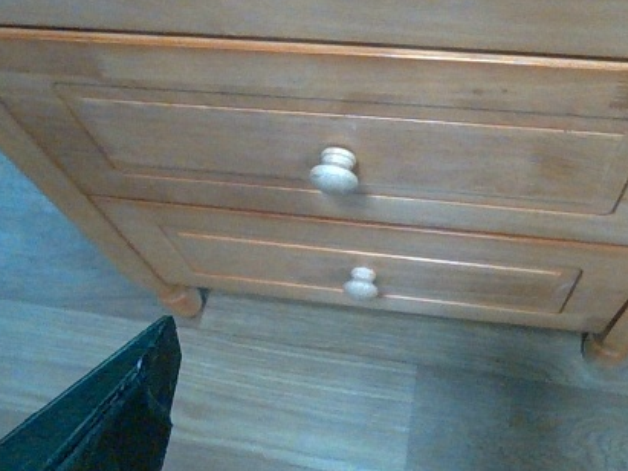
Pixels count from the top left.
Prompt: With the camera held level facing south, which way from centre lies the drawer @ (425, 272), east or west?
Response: West

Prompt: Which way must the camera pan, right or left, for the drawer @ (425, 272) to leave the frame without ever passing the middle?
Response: Left

